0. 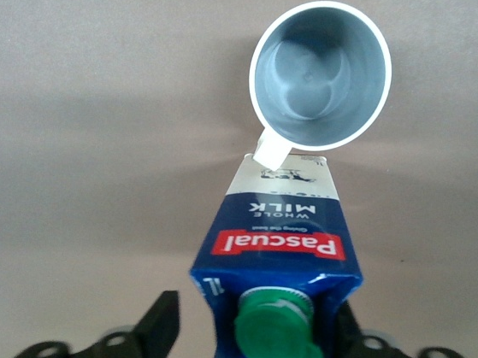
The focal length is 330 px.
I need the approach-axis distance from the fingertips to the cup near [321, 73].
About 0.127 m, forward only.

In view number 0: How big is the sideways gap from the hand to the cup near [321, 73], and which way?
About 0.049 m right, I think.

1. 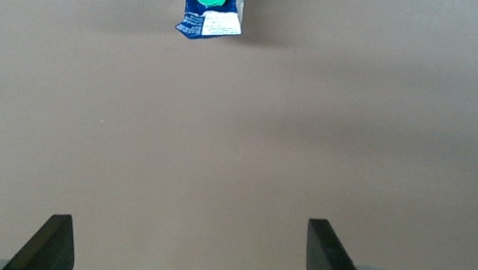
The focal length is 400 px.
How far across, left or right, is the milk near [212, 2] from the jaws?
Probably 0.006 m right.

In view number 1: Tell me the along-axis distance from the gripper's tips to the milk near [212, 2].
I'd say 0.234 m.

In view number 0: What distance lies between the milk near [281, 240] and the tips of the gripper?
Roughly 0.049 m.

